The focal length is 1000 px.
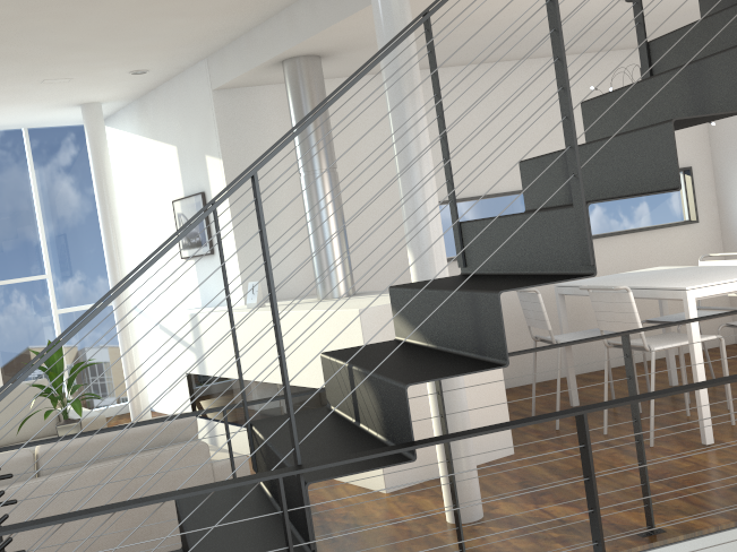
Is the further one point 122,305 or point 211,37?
point 122,305

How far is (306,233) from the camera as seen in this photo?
645 cm

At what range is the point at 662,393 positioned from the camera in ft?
7.45

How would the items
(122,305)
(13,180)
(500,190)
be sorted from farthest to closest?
(13,180), (122,305), (500,190)

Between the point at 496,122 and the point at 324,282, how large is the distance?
1.92m

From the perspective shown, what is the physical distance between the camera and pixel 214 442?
6288 mm

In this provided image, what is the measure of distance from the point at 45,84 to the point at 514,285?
4895 mm

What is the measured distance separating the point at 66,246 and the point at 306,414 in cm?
578

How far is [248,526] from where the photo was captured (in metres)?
2.47

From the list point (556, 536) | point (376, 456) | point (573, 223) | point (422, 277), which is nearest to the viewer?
point (376, 456)

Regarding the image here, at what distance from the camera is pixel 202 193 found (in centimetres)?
663

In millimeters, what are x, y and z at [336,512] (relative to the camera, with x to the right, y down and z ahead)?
(-136, 1023, 4328)

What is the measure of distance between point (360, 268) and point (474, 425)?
1.99 m

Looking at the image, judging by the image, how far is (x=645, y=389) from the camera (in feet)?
19.7

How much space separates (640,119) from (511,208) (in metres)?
3.97

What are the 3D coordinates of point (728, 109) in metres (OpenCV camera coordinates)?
(0.91, -0.42, 2.51)

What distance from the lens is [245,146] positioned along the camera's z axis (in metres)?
6.35

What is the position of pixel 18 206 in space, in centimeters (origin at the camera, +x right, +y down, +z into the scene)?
(-277, -55, 808)

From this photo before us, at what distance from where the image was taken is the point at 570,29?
5926 mm

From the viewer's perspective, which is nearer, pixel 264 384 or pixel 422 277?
pixel 422 277

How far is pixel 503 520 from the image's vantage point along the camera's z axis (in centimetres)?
385

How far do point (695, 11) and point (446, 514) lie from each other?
3.58 meters

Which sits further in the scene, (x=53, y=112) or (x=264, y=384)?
(x=53, y=112)
